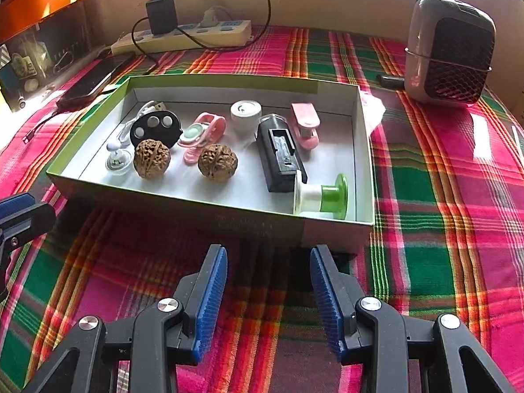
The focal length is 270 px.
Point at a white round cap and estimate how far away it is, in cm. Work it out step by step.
Position in the image: (244, 116)
Endpoints: (231, 116), (260, 116)
Size in pixels = 260 − 231 = 29 px
Real size ≈ 2.4 cm
Depth = focal length × real size ÷ size in pixels = 270 × 2.4 ÷ 29 = 22.3 cm
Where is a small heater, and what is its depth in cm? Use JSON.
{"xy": [451, 58], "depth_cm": 21.8}
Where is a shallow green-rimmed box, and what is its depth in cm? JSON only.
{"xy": [197, 209], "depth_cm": 15.0}
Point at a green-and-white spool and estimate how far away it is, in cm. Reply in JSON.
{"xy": [323, 195], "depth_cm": 15.9}
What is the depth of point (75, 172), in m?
0.200
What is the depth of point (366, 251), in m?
0.162
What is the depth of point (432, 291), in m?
0.138
